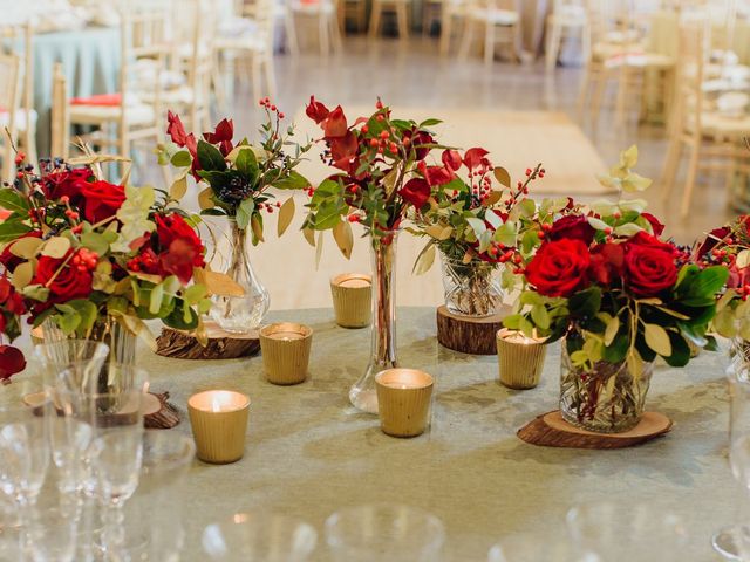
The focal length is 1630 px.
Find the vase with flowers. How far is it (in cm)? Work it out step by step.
Location: (239, 199)
Opposite edges: (227, 120), (249, 330)
Size in the image = √((249 - 227)² + (330 - 120)²) = 211 px
Actual size ≈ 24.0 cm
Depth = focal length × actual size / size in the image = 1630 × 24.0 / 211 = 185.4 cm
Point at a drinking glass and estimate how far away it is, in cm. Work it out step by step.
Location: (73, 363)
Opposite edges: (39, 361), (102, 365)
Size in the image = √((102 - 39)² + (365 - 361)²) = 63 px
Actual size ≈ 5.7 cm
Depth = focal length × actual size / size in the image = 1630 × 5.7 / 63 = 147.5 cm
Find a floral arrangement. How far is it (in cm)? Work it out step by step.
Location: (616, 290)
Opposite edges: (525, 269), (715, 312)
Size in the image = √((715 - 525)² + (312 - 269)²) = 195 px
Actual size ≈ 19.3 cm
Depth = focal length × actual size / size in the image = 1630 × 19.3 / 195 = 161.3 cm
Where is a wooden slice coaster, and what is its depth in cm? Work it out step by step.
Location: (590, 439)
Opposite edges: (517, 433), (670, 429)
Size in the image = √((670 - 517)² + (433 - 429)²) = 153 px
Actual size ≈ 15.9 cm
Depth = focal length × actual size / size in the image = 1630 × 15.9 / 153 = 169.4 cm
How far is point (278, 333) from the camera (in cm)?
186.9
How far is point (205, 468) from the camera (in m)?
1.62
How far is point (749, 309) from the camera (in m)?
1.67
